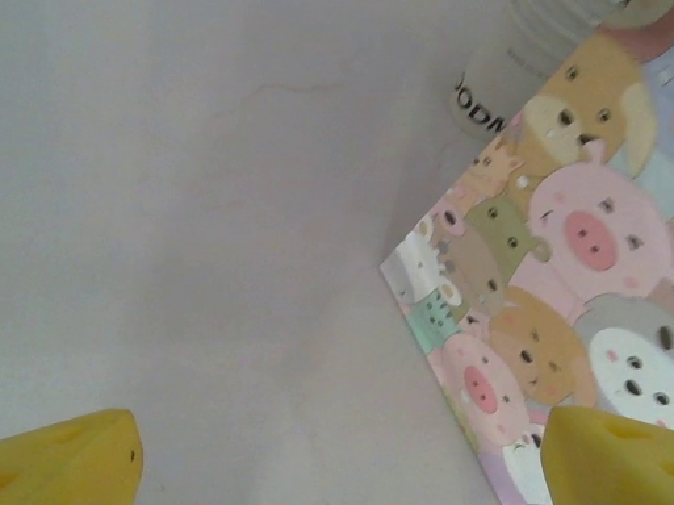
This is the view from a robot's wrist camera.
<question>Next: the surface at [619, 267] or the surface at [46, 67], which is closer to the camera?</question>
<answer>The surface at [619, 267].</answer>
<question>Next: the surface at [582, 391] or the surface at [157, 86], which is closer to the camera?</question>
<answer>The surface at [582, 391].</answer>
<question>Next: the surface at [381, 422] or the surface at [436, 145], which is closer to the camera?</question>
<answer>The surface at [381, 422].</answer>
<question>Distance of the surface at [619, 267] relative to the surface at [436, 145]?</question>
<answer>10.1 in.</answer>
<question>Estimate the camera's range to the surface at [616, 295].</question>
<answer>8.3 in.</answer>
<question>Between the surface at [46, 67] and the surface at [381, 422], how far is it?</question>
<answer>12.5 in.</answer>
